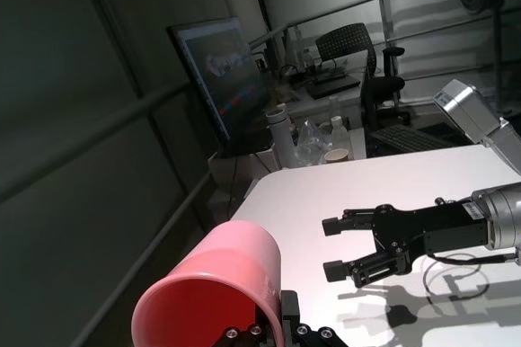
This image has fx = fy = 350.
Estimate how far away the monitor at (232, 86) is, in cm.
114.1
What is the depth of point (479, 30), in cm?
264.4
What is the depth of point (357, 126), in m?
1.501
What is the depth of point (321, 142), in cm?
118.3
